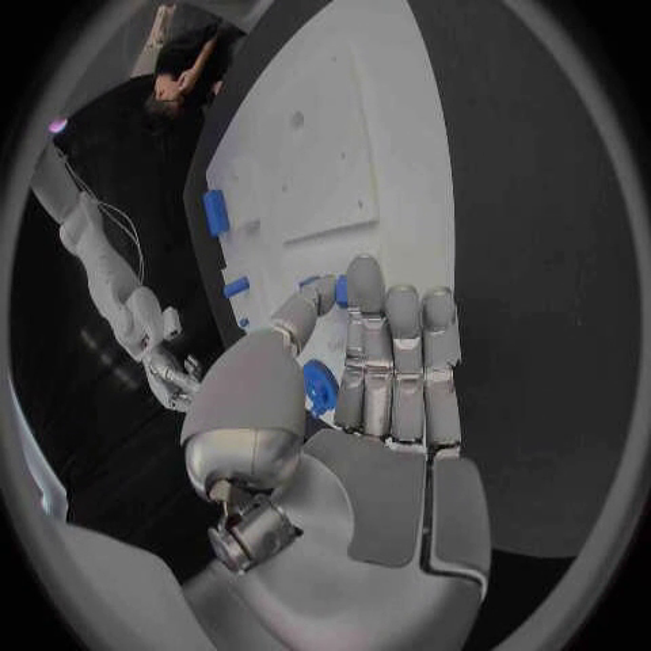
Which is nearer to us in this shot, point 289,273 or point 294,213? Reply in plain English.
Answer: Point 294,213 is closer to the camera.
Estimate, in the real 3D scene, the distance from point 269,297 to point 294,213. No need to be exact. Reply in plain English.
Answer: Approximately 12cm.
Depth to point 444,171, please. No need to be exact. Reply in plain English.
Answer: Point 444,171 sits about 8cm away.
How far is point 457,194 from point 384,263? No need to be exact. Reply in plain English.
Answer: About 7cm apart.
Work out how far point 326,186 is from the camera's viewpoint. No need to be exact. Reply in plain English.
Answer: 13cm, roughly.
